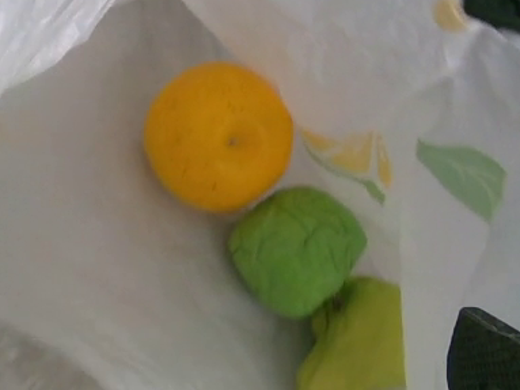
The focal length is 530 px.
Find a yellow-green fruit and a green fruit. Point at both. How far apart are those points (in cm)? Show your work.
Yellow-green fruit: at (352, 344), depth ≈ 27.9 cm
Green fruit: at (296, 247), depth ≈ 27.7 cm
Gap across the image ≈ 5.9 cm
Depth gap = 27.9 − 27.7 = 0.2 cm
Total distance = √(gap across the image² + depth gap²) = √(5.9² + 0.2²) = 5.9 cm
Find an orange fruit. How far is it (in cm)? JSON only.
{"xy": [216, 135], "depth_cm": 26.4}
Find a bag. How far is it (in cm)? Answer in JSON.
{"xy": [41, 222], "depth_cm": 25.4}
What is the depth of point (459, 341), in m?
0.09
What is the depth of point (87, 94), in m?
0.30
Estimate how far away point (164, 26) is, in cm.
36.3
